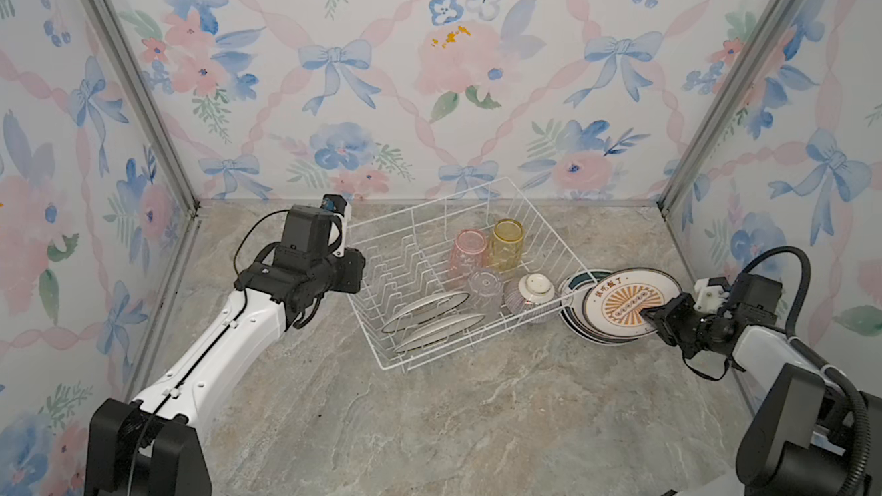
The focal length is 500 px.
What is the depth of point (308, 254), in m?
0.64
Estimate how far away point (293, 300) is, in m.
0.60
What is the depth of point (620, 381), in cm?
94.5
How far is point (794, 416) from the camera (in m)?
0.47
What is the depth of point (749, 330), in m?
0.65
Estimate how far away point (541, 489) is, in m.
0.82
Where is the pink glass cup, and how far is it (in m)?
(469, 262), 1.032 m
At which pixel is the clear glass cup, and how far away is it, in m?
(481, 295), 0.932 m
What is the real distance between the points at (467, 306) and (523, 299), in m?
0.11
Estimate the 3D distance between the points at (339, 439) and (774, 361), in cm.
64.4
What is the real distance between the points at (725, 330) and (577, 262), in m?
0.32
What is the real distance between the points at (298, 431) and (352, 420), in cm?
9.6
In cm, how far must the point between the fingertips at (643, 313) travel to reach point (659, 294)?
5.0
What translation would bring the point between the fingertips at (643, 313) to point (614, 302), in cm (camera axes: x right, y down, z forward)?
-3.5, -1.7, 4.6
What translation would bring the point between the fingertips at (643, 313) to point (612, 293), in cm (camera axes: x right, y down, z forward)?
-3.0, -3.2, 6.6
